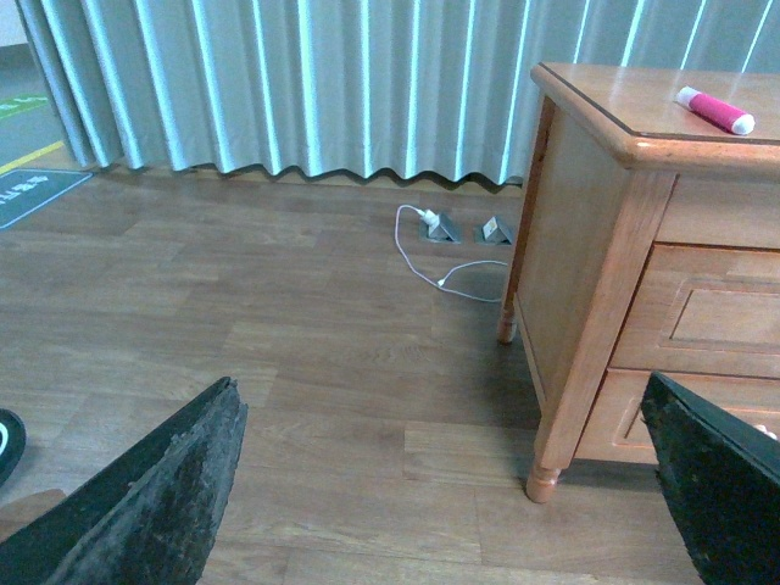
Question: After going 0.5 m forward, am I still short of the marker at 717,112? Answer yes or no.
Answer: no

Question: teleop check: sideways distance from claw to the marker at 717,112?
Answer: 26.8 cm right

